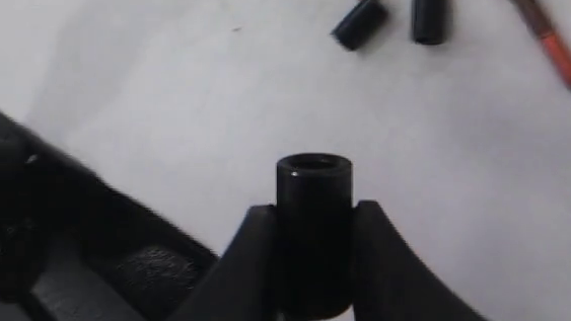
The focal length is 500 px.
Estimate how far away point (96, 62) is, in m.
0.464
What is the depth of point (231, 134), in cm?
35.1
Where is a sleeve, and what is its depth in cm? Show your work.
Position in the image: (314, 182)
Endpoints: (314, 153), (314, 320)
Span in the image = 320 - 153 = 167 px
True span ≈ 3.6 cm
Depth = focal length · true span / span in the image = 500 · 3.6 / 167 = 10.8 cm
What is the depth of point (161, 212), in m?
0.374
